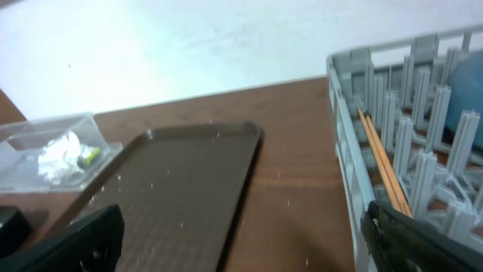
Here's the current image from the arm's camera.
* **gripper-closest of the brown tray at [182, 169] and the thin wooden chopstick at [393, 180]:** The thin wooden chopstick.
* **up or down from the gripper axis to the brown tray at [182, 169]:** Down.
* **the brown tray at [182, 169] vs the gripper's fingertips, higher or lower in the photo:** Higher.
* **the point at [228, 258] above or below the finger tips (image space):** Below.
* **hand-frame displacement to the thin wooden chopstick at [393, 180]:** Right: 171 mm, down: 87 mm, forward: 155 mm.
